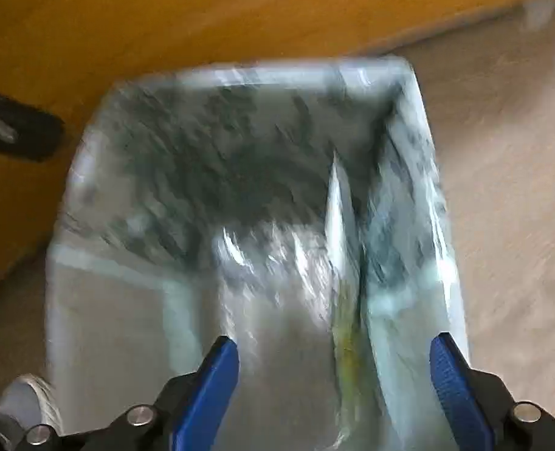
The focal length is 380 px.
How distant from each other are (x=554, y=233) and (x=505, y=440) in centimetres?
37.6

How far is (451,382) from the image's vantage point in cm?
8.5

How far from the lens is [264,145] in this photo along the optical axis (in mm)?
282

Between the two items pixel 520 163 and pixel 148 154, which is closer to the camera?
pixel 148 154

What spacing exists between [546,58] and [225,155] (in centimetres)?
50.3

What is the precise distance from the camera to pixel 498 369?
0.294m

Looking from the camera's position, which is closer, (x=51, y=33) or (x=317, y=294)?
(x=51, y=33)

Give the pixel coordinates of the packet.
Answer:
[344,280]

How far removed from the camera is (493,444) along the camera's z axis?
5.8 centimetres

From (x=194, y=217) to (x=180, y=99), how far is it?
11.9 centimetres

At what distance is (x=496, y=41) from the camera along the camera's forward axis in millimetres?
442

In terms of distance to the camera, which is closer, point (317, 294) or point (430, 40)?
point (317, 294)

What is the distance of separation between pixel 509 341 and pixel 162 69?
404mm

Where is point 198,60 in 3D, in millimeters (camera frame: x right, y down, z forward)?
(-72, -141, 297)

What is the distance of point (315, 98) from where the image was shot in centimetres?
22.6

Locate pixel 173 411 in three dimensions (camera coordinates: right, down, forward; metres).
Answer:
(-0.025, 0.042, 0.077)

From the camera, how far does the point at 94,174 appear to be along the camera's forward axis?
0.703 ft

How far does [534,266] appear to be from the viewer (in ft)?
1.058
